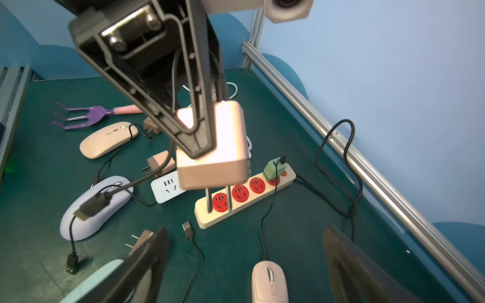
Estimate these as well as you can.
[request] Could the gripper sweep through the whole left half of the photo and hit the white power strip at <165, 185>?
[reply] yes
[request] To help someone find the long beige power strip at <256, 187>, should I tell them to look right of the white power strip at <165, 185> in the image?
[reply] yes
